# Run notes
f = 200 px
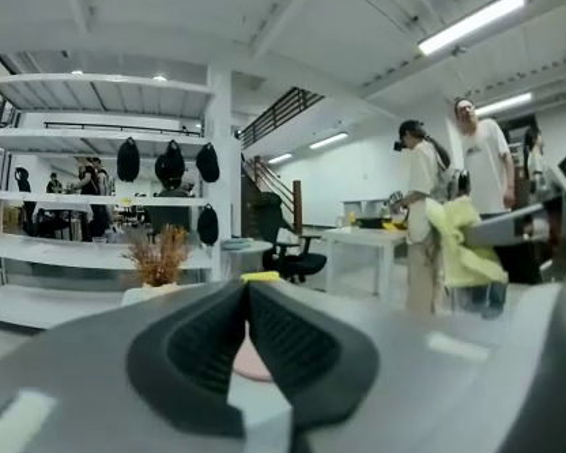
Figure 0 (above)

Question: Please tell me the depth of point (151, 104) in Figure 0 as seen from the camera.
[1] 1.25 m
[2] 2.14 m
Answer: 1

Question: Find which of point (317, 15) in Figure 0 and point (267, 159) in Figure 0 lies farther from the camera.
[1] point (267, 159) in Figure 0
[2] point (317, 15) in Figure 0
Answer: 1

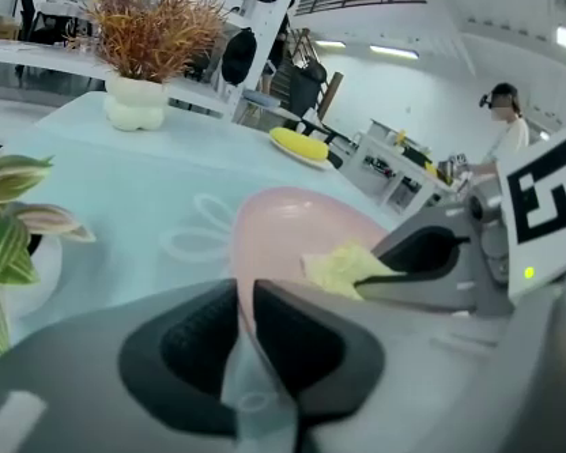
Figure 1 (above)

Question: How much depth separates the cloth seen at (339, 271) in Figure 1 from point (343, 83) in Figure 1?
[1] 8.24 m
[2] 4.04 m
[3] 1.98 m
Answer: 2

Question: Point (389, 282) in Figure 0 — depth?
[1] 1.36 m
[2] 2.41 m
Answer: 1

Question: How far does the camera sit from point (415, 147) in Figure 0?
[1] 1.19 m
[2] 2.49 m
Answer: 1

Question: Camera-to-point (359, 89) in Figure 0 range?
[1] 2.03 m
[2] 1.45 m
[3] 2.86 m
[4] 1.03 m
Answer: 3

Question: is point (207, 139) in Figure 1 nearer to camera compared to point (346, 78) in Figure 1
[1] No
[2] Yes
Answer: 2

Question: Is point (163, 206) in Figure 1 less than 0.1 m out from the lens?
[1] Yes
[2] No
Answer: 2

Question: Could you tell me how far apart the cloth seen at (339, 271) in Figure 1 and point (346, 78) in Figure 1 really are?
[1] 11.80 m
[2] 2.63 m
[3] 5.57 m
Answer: 3

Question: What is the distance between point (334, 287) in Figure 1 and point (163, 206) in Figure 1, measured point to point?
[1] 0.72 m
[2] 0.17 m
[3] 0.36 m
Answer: 2

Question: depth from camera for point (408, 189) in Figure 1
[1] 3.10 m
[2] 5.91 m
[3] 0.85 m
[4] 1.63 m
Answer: 1

